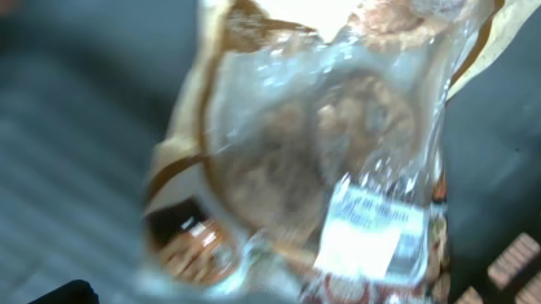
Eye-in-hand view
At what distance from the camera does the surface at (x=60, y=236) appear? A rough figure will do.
The camera sees the surface at (x=60, y=236) at a depth of 0.22 meters.
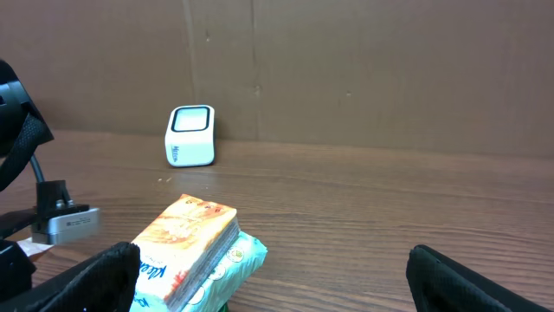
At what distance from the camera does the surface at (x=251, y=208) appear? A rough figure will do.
The camera sees the surface at (x=251, y=208) at a depth of 0.42 meters.
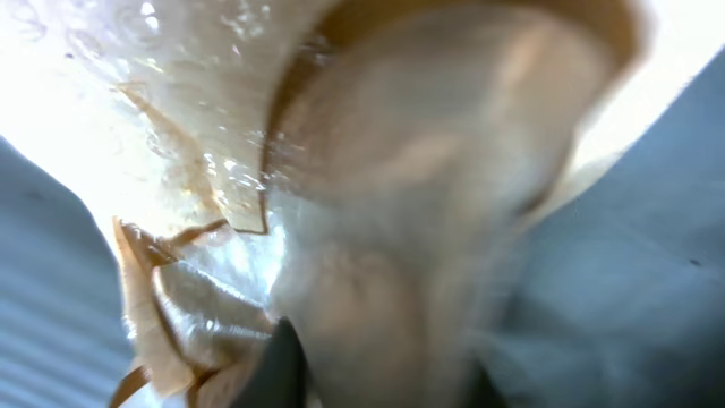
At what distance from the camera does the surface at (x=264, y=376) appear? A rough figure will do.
The camera sees the surface at (x=264, y=376) at a depth of 0.07 meters.
